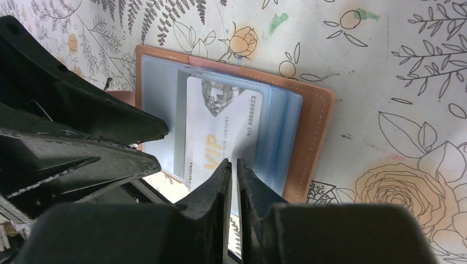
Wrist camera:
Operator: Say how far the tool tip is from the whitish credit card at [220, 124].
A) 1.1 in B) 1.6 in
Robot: A) 1.1 in
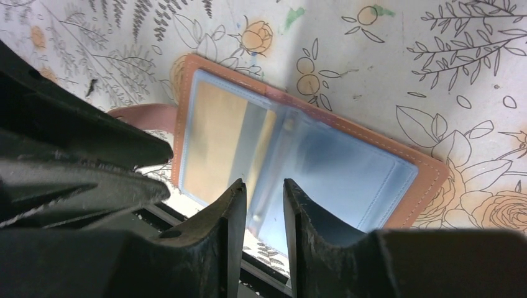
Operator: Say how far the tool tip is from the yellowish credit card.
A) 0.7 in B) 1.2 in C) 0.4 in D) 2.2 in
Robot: D) 2.2 in
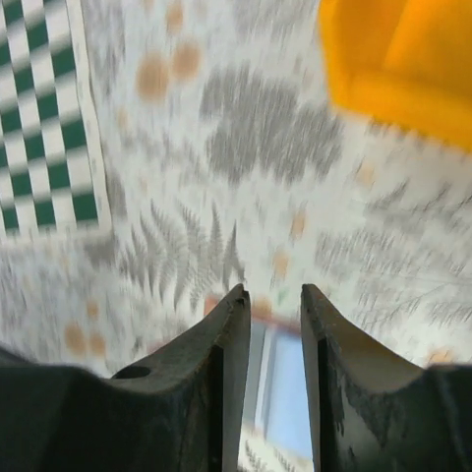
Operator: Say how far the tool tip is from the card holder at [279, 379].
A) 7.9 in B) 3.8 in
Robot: A) 7.9 in
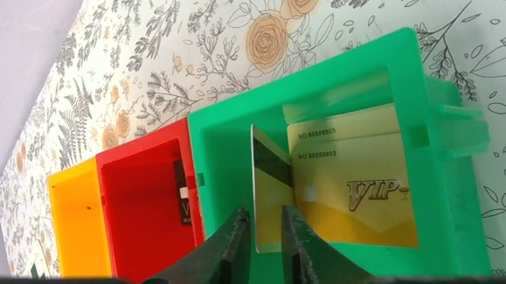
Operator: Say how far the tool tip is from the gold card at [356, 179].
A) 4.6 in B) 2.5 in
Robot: B) 2.5 in
